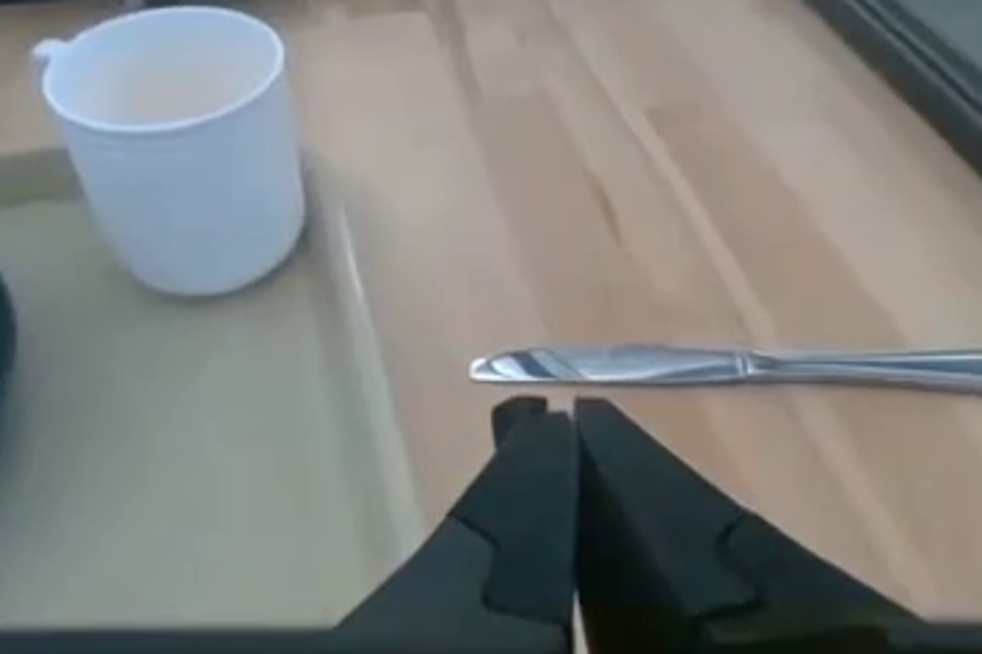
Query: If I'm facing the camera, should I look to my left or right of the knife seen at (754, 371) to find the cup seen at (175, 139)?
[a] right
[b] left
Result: [a]
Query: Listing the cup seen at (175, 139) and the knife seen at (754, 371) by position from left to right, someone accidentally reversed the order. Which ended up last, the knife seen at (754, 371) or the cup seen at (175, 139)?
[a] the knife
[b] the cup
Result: [b]
